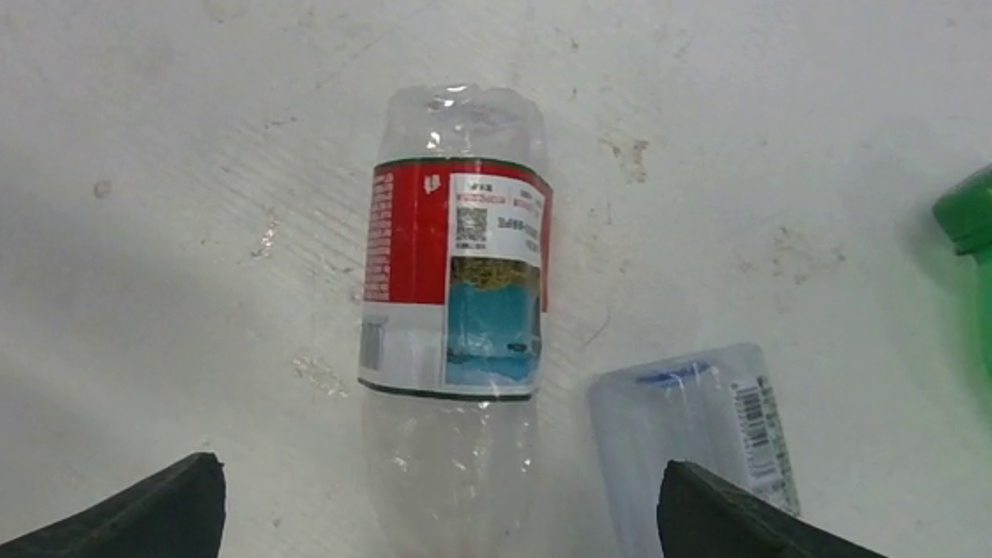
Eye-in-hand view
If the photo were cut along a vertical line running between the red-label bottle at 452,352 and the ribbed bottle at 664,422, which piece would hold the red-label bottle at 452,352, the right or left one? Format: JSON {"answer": "left"}
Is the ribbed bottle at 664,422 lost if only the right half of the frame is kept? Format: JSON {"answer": "no"}
